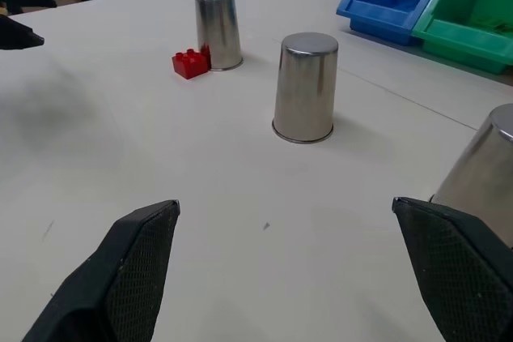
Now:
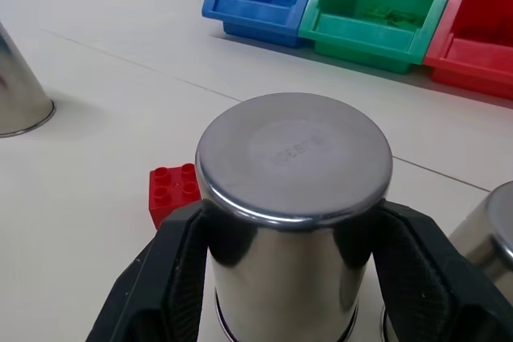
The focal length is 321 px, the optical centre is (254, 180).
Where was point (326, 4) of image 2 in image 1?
[440, 12]
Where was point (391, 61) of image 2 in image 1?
[487, 62]
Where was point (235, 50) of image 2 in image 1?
[357, 42]
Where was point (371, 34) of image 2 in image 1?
[474, 38]
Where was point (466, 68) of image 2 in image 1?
out of view
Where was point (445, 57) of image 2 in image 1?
out of view
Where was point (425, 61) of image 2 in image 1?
out of view
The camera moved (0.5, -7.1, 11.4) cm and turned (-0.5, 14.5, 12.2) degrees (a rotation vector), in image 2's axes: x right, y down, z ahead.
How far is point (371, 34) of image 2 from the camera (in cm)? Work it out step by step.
Same point in image 1: (474, 38)
Lens distortion: small
With the camera's turn undone = (474, 38) rotated by (0.5, -14.5, -12.2) degrees = (342, 20)
Parallax in x = 342 − 371 = -29 px
Pixels from centre = 342 − 254 = 88 px
Depth = (focal length × move right − pixels from centre × move ahead) / parallax = (321 × 0.5 − 88 × 11.4) / (-29) = (160.5 − 1003.2) / (-29) = -842.7 / (-29) = 29.1 cm
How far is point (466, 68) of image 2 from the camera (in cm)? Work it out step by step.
Same point in image 1: out of view, so can't triangulate
Depth ≈ 26.6 cm
